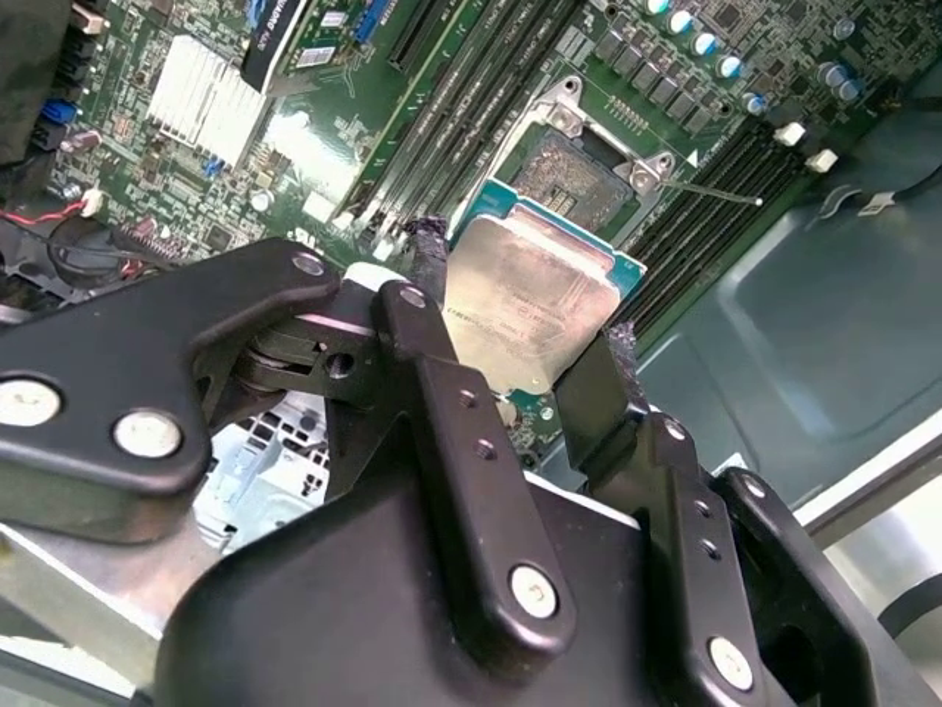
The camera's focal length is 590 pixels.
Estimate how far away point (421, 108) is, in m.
0.257
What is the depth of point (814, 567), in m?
0.095
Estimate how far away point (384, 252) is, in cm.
28.2
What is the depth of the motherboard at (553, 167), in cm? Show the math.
Real size ≈ 36.4 cm
Edge pixels: (56, 167), (830, 167)
Size in the image = 830 - 56 = 774 px
Depth = focal length × real size / size in the image = 590 × 36.4 / 774 = 27.7 cm
